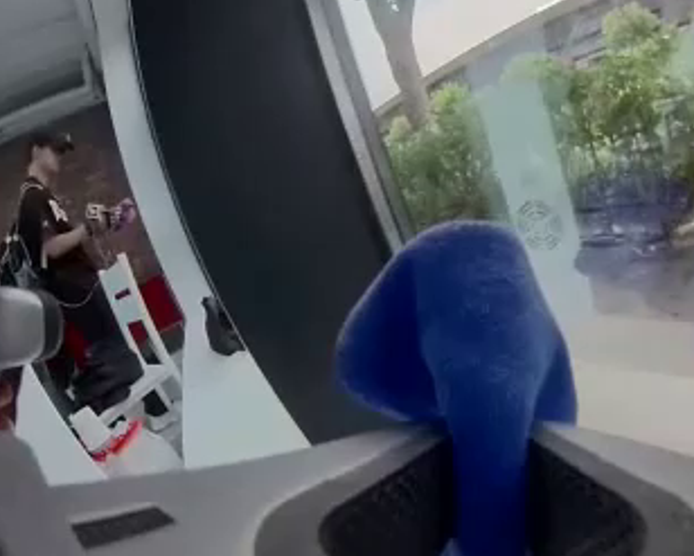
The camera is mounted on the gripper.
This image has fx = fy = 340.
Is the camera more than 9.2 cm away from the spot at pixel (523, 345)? No
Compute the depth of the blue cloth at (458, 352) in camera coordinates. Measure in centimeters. Around 7.3 cm.
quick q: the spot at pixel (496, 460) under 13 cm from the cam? Yes
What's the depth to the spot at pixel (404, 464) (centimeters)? The spot at pixel (404, 464) sits about 6.4 cm away.
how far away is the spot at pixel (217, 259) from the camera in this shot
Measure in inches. I'd say 10.0 in.
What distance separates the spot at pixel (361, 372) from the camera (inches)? I'd say 3.8 in.
